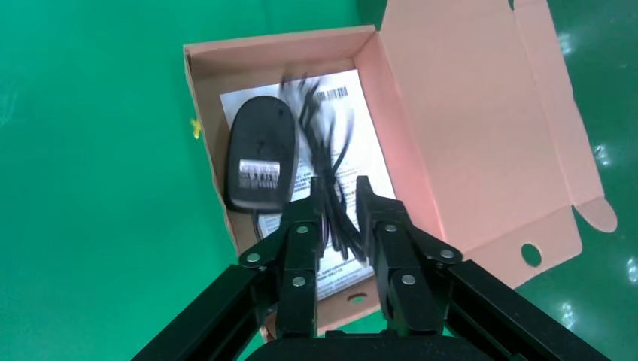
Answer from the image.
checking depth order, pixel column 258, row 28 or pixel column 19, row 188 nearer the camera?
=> It's pixel column 19, row 188.
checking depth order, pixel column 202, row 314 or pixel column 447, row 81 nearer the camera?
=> It's pixel column 202, row 314.
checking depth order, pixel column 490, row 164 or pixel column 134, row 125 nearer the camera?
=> It's pixel column 134, row 125.
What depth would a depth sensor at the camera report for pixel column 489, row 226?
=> Maybe 31.3 centimetres.
